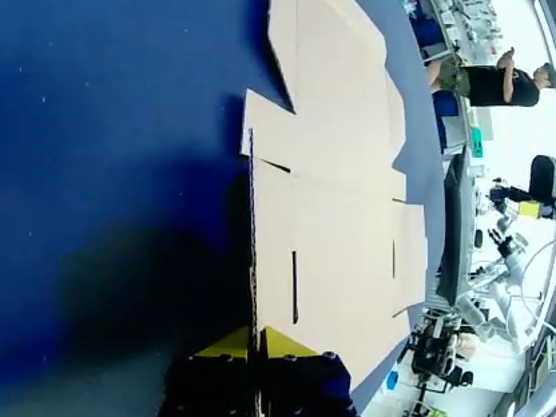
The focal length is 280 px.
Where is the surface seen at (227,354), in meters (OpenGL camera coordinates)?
(-0.016, -0.048, -0.083)

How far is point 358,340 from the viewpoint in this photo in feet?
0.76

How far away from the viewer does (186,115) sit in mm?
122

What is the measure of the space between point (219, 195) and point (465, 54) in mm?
4796

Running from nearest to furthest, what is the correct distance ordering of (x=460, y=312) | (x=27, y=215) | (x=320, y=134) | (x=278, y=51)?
(x=27, y=215)
(x=278, y=51)
(x=320, y=134)
(x=460, y=312)

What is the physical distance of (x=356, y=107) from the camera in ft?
0.81

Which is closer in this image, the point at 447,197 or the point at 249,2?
the point at 249,2

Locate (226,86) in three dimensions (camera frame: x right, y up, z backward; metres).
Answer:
(-0.026, 0.066, -0.139)

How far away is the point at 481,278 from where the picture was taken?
1739mm

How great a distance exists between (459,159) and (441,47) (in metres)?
2.92

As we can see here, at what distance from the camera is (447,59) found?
3.17 metres

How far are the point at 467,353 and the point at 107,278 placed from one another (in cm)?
565.7

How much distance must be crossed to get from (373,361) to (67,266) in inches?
11.79

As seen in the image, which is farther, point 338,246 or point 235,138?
point 338,246

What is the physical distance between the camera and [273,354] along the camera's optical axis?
0.09 metres

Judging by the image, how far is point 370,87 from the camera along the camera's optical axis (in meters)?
0.28

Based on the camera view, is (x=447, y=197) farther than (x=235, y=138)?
Yes

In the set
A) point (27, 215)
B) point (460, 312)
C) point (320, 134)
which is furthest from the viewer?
point (460, 312)

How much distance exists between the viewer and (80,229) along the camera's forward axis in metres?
0.09

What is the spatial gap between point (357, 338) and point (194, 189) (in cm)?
19.9

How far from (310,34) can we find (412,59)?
1.392 feet

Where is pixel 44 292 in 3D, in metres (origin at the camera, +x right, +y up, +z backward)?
(-0.085, -0.029, -0.074)

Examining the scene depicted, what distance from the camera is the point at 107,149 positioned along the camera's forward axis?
0.10m
